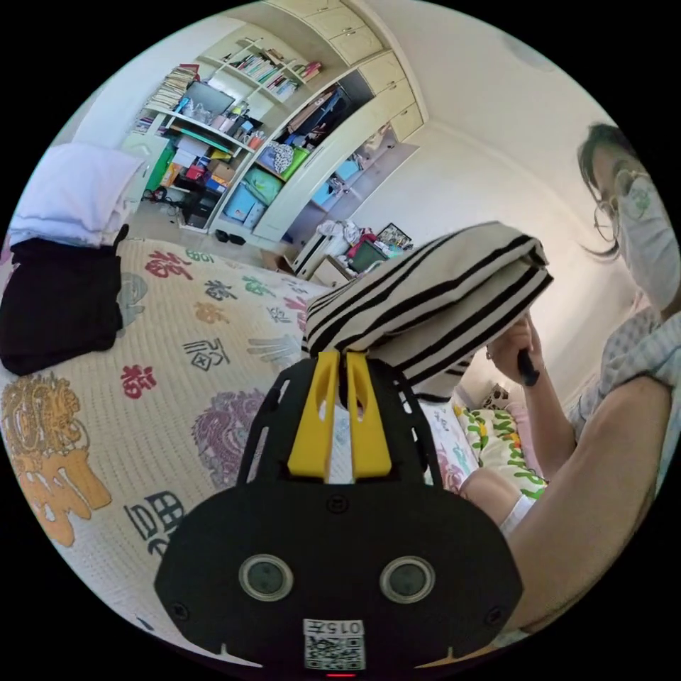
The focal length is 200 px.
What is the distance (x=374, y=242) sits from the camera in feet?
5.403

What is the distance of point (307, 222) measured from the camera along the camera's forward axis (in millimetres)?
2185

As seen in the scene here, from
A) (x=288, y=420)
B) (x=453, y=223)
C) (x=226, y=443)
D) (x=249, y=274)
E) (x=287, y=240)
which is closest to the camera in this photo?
(x=288, y=420)

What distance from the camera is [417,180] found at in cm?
161.8

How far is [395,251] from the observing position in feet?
5.311

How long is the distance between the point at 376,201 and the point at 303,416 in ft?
8.040

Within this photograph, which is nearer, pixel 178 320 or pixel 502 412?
pixel 178 320

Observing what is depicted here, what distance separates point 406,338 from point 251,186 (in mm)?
2091

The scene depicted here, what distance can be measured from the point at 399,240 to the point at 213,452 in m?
2.189

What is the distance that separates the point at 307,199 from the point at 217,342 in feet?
6.957

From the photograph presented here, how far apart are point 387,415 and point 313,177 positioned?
7.471ft

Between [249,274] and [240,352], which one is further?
[249,274]

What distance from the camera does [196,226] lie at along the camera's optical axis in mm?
1219

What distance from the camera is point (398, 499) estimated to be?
0.151 ft

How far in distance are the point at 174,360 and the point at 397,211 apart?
2300 mm

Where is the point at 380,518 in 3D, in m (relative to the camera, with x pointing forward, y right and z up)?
(0.041, 0.010, -0.046)

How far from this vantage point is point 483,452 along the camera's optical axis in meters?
0.787

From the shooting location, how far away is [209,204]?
1.162m

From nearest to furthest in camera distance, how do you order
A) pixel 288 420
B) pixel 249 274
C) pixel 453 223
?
pixel 288 420 < pixel 249 274 < pixel 453 223

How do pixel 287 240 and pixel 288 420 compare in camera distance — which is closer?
pixel 288 420

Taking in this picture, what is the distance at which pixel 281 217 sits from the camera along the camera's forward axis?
1.752 m

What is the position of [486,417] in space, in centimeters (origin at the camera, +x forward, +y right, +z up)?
(102.4, 90.1, -44.6)

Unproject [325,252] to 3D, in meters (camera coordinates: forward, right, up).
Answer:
(1.648, -0.169, 0.842)
